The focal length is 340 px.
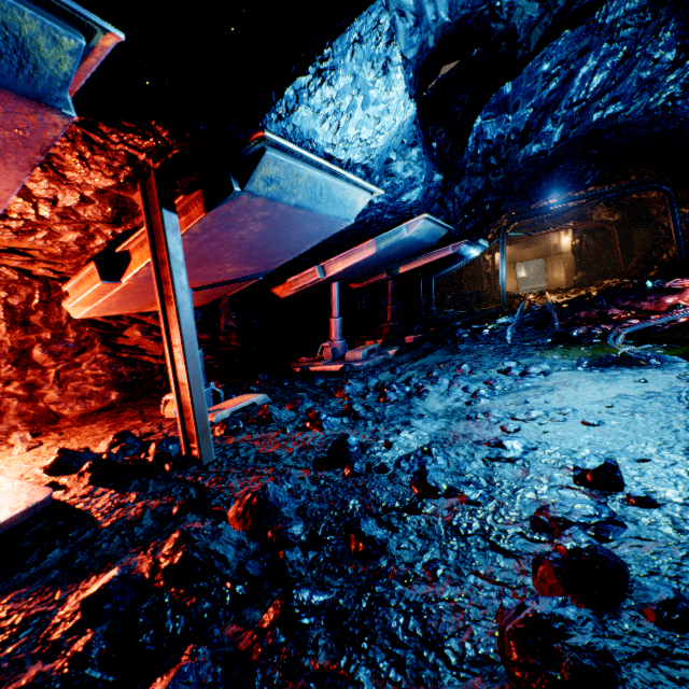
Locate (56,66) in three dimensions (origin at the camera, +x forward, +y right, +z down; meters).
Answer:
(1.37, -1.15, -1.11)

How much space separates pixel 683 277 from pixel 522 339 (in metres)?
7.18

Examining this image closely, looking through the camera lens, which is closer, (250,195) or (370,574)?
(370,574)

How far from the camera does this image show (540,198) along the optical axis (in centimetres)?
1095

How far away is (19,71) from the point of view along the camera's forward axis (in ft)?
4.32

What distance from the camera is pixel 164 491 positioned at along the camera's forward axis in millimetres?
2193

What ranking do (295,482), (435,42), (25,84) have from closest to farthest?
(25,84) → (295,482) → (435,42)

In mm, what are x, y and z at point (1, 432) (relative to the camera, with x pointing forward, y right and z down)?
(4129, -4110, 1052)

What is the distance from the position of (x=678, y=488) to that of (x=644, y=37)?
6.03m

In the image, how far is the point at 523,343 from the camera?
6.38 meters

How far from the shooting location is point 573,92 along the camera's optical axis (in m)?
5.10

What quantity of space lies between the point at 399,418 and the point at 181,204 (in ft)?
8.00

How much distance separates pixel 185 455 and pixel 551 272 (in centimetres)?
2638

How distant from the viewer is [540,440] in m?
2.32

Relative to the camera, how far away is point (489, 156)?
235 inches

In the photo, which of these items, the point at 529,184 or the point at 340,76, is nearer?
the point at 340,76

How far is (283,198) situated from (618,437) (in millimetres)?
2797

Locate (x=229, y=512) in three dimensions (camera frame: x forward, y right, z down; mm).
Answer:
(1843, -613, 901)

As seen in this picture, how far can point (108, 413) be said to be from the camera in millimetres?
4746

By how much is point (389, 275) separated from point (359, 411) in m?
5.86

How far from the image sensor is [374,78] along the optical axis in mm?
2393

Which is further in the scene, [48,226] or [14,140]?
[48,226]

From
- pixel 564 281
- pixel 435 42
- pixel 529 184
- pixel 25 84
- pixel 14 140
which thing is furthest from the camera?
pixel 564 281
